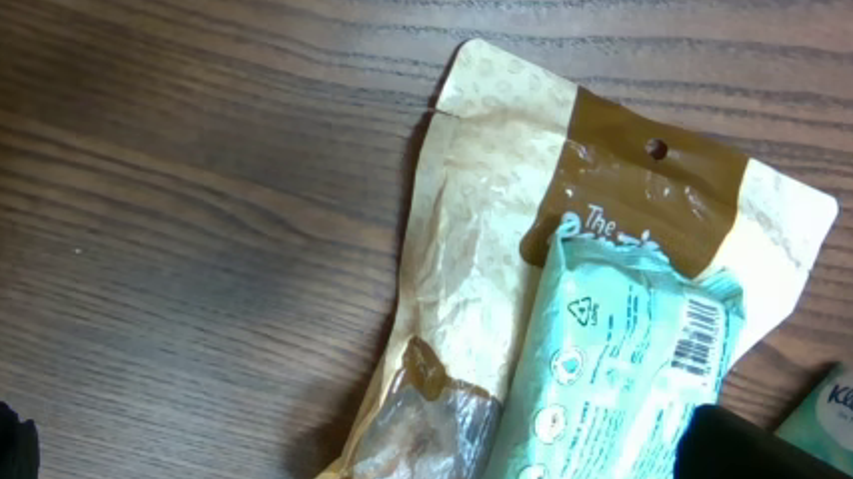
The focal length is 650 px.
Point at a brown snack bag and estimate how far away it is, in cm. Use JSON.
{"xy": [546, 162], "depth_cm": 21.4}
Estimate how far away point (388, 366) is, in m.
0.23
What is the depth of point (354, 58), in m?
0.22
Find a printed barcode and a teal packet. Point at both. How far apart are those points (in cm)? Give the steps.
Printed barcode: pixel (694, 352), depth ≈ 21.2 cm
Teal packet: pixel (632, 338), depth ≈ 20.5 cm
Offset across the image ≈ 2.5 cm
Depth offset = 21.2 - 20.5 = 0.7 cm
Distance = √(offset across the image² + depth offset²) = √(2.5² + 0.7²) = 2.6 cm
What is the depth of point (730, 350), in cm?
21.7
